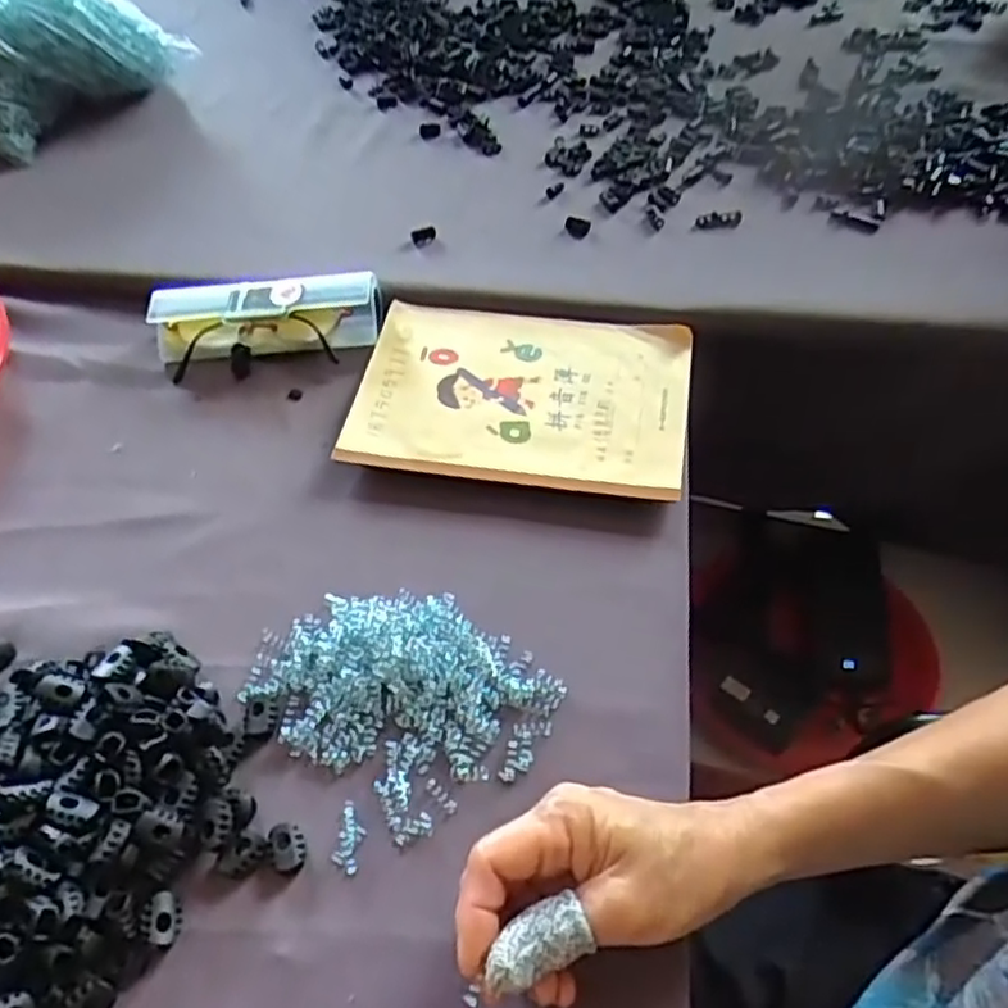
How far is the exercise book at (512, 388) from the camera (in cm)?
53.9
